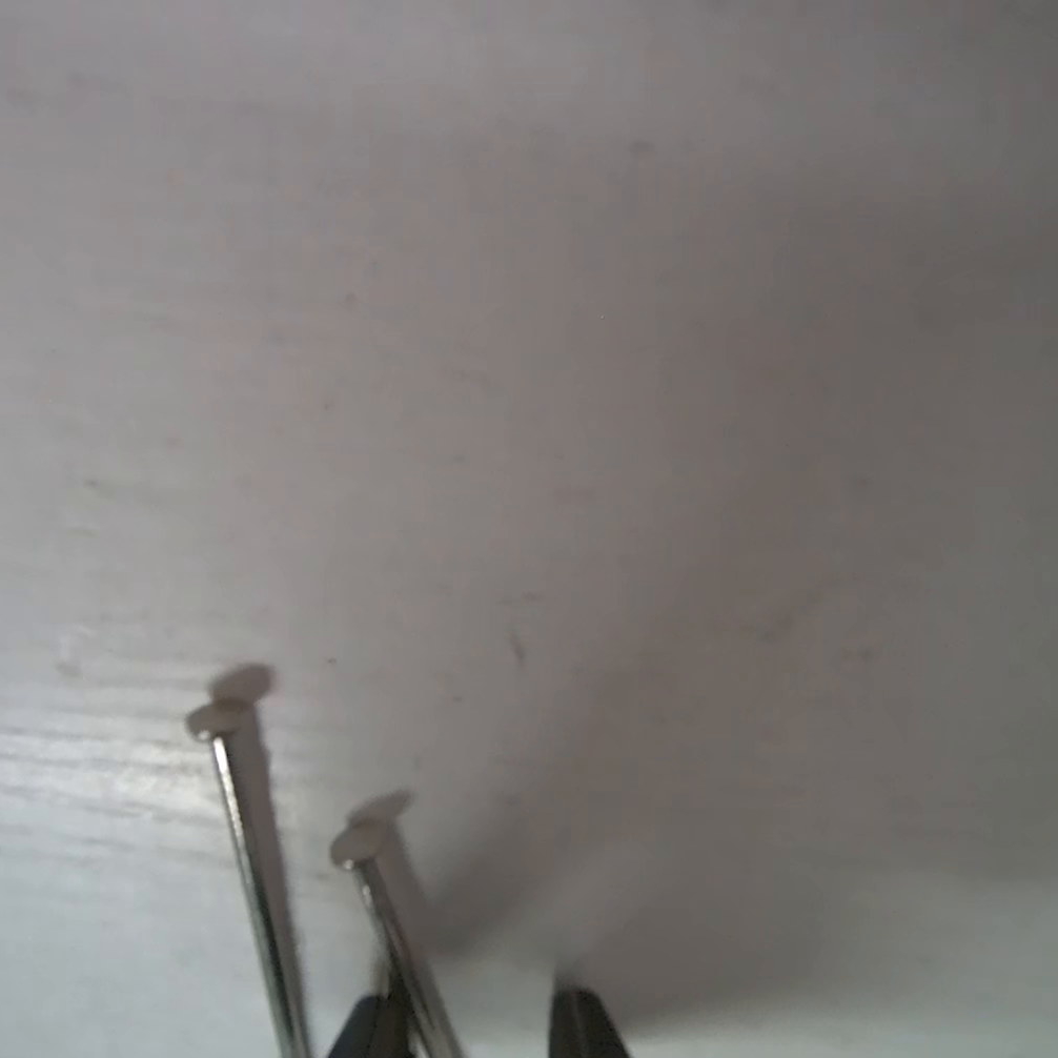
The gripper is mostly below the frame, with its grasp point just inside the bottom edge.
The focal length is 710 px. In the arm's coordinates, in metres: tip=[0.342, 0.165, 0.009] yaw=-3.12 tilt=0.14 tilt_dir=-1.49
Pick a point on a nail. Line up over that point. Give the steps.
Nail: pixel (368, 838)
Spot straight below the gripper: (476, 1012)
Offset right in the image ≈ -0.014 m
Offset up in the image ≈ 0.026 m
Image right, in the arm's axes = (cos(yaw), sin(yaw)) = (cos(-3.12), sin(-3.12)) = (-1.000, -0.022)
Image up, in the arm's axes = (-sin(yaw), cos(yaw)) = (0.022, -1.000)
Move = offset right × image right + offset up × image up = -0.014 × (-1.000, -0.022) + 0.026 × (0.022, -1.000) = (0.015, -0.026) m
New position = tip + move = (0.342, 0.165) + (0.015, -0.026) = (0.357, 0.139) m
Length of the move = √(0.015² + (-0.026)²) = 0.030 m
Lined up already (within 0.02 m)? 0.030 ≥ 0.02, so no
